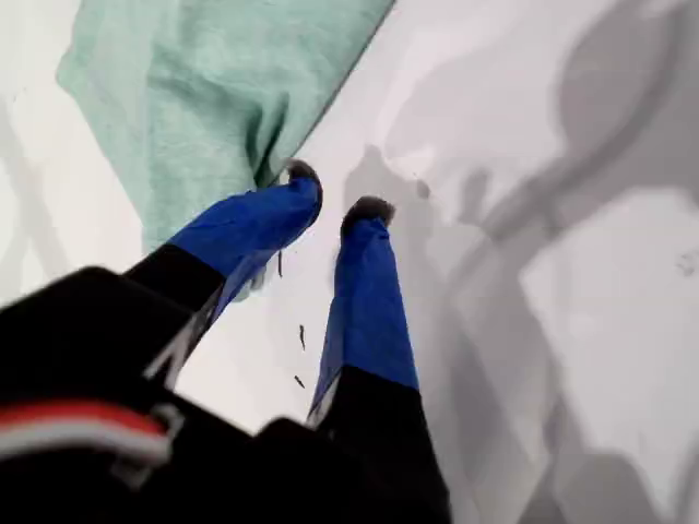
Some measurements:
- more distant of pixel 434,156 / pixel 626,369: pixel 434,156
- pixel 695,290 z distance from camera (centimeters): 14.5
- viewer distance to pixel 581,469 (centimeters): 16.6
- est. distance pixel 484,91 to pixel 287,312 (centimeters): 12.3
- range to the table @ 568,326 (centimeters): 16.5
- pixel 484,91 camera range (centimeters): 17.7
- pixel 626,369 / the table @ 568,326 distance (centimeters): 1.9
- lens-to-pixel 287,312 distance (centimeters): 23.8
